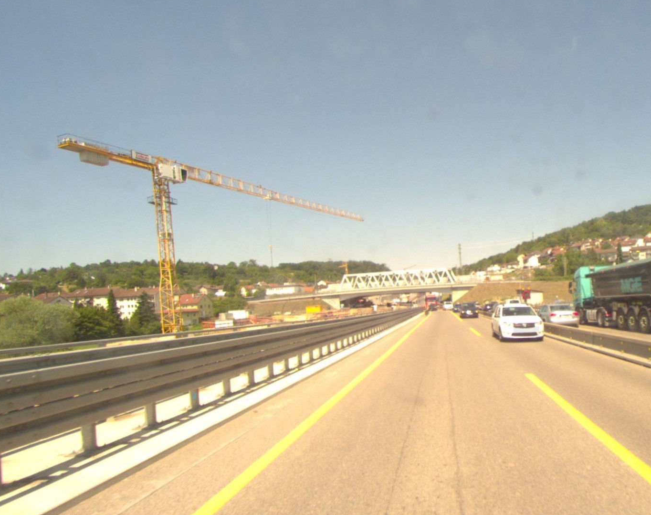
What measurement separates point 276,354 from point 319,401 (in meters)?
2.00

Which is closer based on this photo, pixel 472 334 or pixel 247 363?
pixel 247 363

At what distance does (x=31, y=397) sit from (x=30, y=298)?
94291 millimetres

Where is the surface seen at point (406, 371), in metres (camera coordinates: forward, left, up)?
(10.70, -2.07, -2.90)

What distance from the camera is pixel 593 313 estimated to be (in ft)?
71.3

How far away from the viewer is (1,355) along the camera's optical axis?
82.5m

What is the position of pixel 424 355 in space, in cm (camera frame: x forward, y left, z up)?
(1398, -331, -323)

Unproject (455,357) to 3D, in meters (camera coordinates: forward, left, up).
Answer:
(12.94, -4.07, -3.10)

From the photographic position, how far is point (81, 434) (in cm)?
492

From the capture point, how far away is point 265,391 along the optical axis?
9.11 meters

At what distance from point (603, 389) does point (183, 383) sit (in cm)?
695

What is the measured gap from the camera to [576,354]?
37.6 ft

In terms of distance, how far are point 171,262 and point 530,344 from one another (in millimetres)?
69546

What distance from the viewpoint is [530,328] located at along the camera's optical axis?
1612cm

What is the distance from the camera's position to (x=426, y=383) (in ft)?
29.1

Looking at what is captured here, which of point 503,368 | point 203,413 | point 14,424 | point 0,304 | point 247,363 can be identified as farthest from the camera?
point 0,304

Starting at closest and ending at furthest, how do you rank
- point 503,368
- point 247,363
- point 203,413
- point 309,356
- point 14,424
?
point 14,424 → point 203,413 → point 247,363 → point 503,368 → point 309,356

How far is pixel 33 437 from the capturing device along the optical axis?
4.50 m

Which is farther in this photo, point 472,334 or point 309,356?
point 472,334

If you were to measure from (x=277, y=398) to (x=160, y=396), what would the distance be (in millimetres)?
2681

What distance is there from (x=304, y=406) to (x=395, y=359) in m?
6.41

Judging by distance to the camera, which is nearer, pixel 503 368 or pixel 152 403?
pixel 152 403

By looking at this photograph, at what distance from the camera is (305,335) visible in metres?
11.7
